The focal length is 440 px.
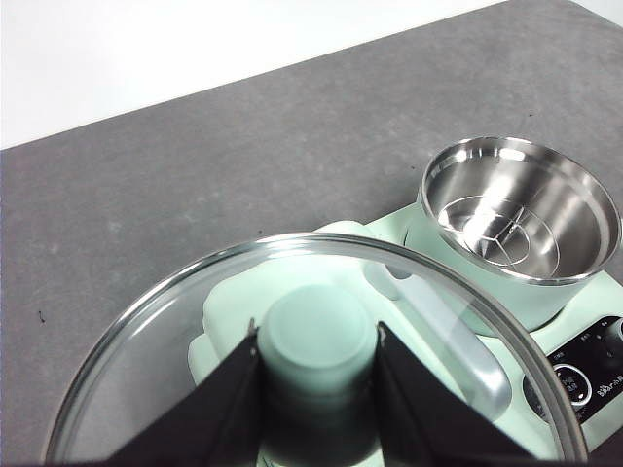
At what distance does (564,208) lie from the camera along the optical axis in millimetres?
402

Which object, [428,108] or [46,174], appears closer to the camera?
[46,174]

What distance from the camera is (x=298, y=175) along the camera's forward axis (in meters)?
0.567

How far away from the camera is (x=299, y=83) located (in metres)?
0.694

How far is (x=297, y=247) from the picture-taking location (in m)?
0.187

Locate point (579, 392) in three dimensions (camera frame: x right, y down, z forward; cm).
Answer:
(19.6, 11.9, 33.4)

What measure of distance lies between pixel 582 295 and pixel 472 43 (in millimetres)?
546

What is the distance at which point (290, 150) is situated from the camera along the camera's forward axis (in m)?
0.597

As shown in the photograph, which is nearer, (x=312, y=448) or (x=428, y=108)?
(x=312, y=448)

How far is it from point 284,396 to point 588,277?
0.293 m

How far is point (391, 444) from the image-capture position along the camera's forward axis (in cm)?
8.9

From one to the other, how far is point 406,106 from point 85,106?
44.9 centimetres

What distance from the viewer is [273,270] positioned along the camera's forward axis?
0.611 feet

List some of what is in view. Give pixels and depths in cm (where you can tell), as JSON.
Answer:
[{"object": "glass lid", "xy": [184, 331]}, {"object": "pot", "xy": [521, 208], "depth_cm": 42.4}]

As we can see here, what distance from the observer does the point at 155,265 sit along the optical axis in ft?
1.559

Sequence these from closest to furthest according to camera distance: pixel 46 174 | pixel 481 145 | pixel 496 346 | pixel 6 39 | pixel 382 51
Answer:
pixel 496 346, pixel 481 145, pixel 6 39, pixel 46 174, pixel 382 51

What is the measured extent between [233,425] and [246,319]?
10.5 centimetres

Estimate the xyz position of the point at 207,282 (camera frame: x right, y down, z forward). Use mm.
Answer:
(-44, 19, 175)
